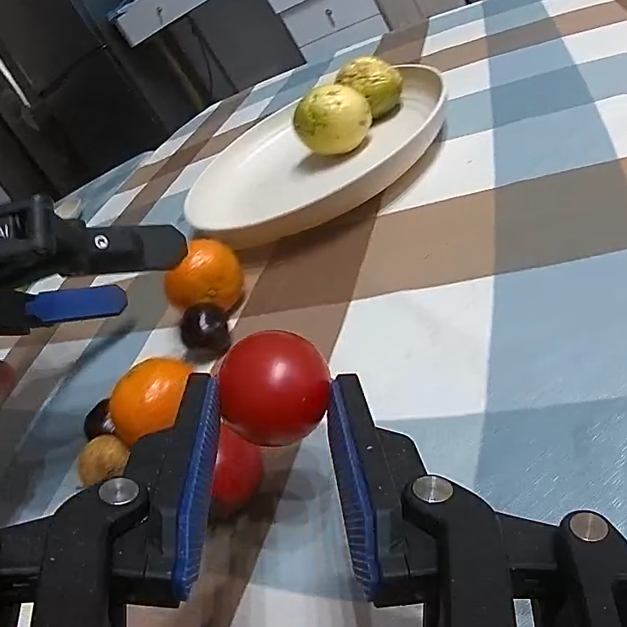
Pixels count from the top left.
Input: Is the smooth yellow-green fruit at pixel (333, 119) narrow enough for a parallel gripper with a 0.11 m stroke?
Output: Yes.
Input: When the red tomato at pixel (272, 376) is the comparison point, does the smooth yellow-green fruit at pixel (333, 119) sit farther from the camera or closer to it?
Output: farther
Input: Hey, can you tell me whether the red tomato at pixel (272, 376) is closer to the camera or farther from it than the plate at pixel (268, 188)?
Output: closer
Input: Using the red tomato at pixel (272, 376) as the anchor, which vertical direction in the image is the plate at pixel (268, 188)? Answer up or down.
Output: up
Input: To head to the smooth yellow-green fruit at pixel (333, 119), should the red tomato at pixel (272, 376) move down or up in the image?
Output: up
